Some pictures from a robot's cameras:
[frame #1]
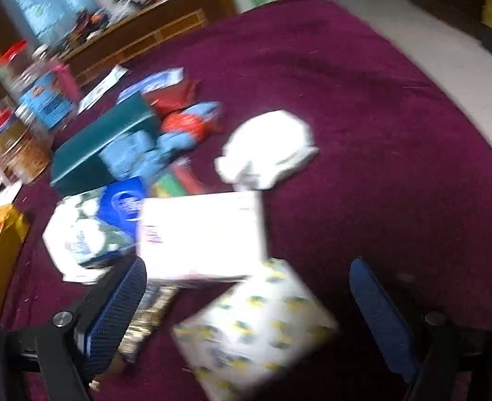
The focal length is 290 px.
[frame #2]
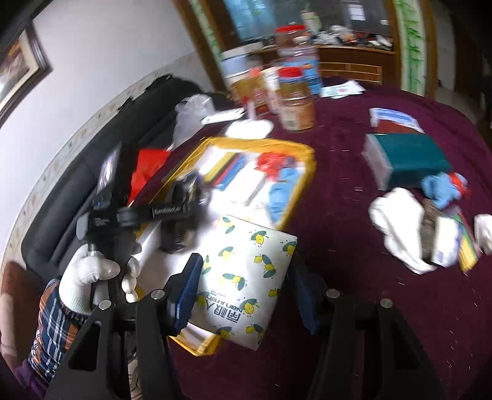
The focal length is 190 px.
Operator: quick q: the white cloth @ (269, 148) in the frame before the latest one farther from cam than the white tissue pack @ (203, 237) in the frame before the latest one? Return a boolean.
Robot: true
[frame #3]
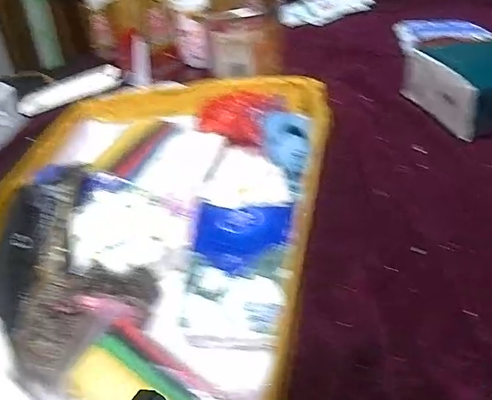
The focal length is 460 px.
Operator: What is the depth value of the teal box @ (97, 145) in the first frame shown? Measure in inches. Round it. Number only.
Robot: 11
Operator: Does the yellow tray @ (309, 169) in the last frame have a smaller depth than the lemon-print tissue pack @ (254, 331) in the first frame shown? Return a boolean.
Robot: false
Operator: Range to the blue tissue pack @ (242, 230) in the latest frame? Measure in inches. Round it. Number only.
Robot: 9
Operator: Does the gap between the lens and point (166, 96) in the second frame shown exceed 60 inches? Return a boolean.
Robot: false
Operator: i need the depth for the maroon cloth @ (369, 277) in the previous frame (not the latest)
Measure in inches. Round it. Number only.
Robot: 7
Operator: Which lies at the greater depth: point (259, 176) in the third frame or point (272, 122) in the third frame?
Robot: point (272, 122) in the third frame
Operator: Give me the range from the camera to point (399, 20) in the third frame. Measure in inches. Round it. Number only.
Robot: 23
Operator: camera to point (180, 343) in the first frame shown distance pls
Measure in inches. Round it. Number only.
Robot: 6
